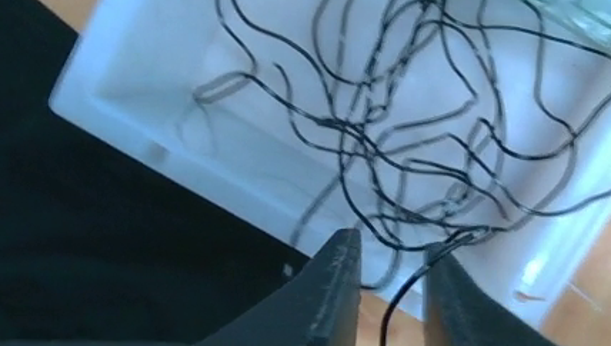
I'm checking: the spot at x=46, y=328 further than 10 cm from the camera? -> Yes
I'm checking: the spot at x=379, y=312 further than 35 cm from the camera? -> No
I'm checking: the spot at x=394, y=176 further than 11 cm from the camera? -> Yes
